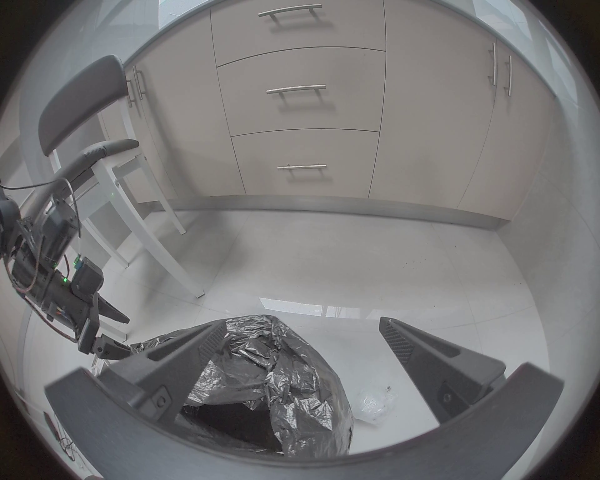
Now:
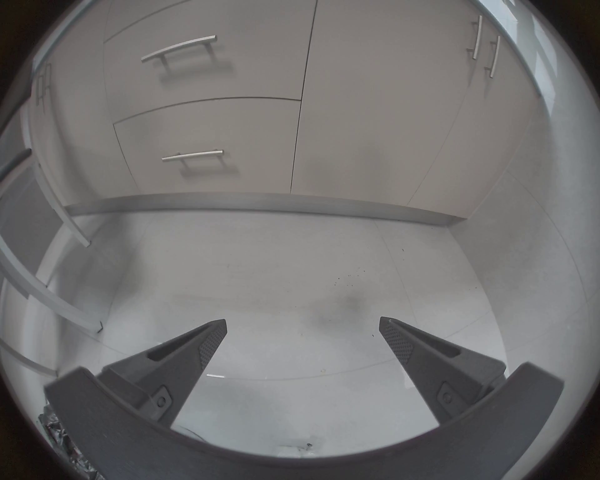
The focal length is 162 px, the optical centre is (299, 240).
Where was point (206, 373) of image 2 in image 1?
[306, 325]
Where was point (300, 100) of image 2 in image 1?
[379, 132]
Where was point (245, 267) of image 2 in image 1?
[335, 251]
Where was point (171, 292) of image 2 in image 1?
[276, 266]
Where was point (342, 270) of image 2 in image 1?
[408, 258]
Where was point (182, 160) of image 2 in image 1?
[290, 170]
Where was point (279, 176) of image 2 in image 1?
[361, 185]
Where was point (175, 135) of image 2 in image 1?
[287, 151]
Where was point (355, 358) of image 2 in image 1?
[421, 321]
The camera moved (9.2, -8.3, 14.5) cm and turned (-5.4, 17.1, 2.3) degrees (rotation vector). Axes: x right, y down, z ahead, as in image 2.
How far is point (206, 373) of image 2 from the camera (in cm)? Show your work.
Same point in image 1: (306, 325)
Lens distortion: too large to triangulate
Depth by eye ≈ 22.9 cm
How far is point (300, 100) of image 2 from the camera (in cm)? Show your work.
Same point in image 1: (379, 132)
Lens distortion: too large to triangulate
Depth by eye ≈ 24.5 cm
